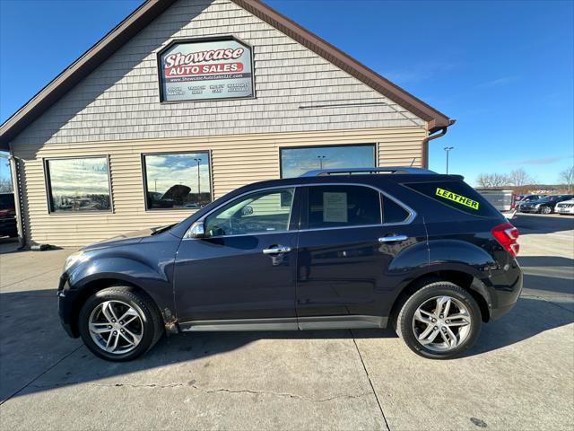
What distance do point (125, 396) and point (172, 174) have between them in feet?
22.1

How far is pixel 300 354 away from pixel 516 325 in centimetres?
260

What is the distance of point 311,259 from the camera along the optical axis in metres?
2.59

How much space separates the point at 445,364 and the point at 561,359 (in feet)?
3.66

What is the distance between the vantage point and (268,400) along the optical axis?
2.19m

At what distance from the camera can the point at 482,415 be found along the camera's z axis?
1995 mm

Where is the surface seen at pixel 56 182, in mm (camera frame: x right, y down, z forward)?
(-7053, -1000, 8508)

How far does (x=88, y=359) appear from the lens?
282cm

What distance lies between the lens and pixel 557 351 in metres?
2.76

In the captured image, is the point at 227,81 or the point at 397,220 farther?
the point at 227,81

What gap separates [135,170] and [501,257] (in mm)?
8701

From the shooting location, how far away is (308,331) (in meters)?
3.25

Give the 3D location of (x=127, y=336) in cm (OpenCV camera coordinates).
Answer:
(-158, 120, 276)

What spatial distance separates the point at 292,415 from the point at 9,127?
10.6 meters

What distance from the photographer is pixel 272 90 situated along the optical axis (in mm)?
7828

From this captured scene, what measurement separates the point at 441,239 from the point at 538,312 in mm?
2283

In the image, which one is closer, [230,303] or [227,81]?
[230,303]

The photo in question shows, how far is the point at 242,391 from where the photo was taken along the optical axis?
7.55ft

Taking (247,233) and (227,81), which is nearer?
(247,233)

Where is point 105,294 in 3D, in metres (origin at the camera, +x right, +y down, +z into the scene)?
(-1.76, 0.77, 2.70)

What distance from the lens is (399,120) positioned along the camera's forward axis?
7707 millimetres
